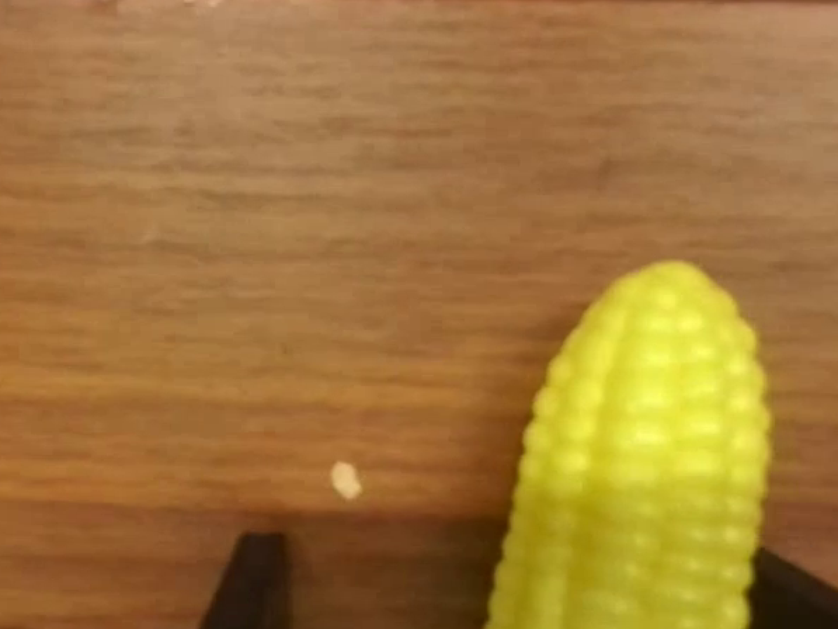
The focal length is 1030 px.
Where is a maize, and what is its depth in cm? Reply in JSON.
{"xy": [625, 572], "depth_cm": 14.2}
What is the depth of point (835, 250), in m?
0.17
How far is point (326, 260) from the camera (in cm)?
16.5
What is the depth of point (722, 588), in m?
0.14
